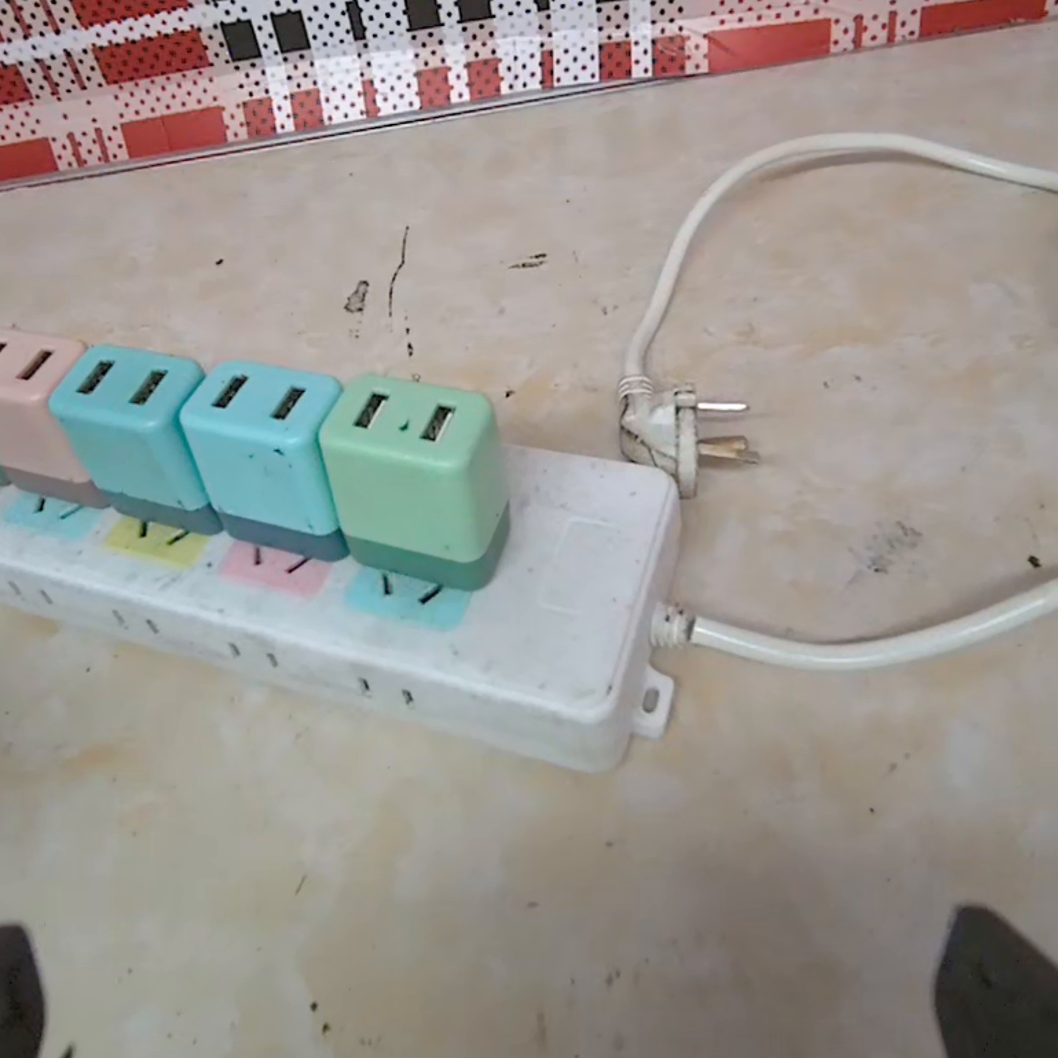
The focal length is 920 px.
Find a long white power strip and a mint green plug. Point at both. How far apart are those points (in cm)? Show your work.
Long white power strip: at (511, 663), depth ≈ 22.9 cm
Mint green plug: at (410, 440), depth ≈ 22.1 cm
Offset in the image plane ≈ 5.7 cm
Depth offset = 22.9 - 22.1 = 0.8 cm
Straight-line distance = √(offset in the image plane² + depth offset²) = √(5.7² + 0.8²) = 5.8 cm
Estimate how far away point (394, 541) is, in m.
0.242
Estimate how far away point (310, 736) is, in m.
0.260
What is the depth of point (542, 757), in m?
0.238
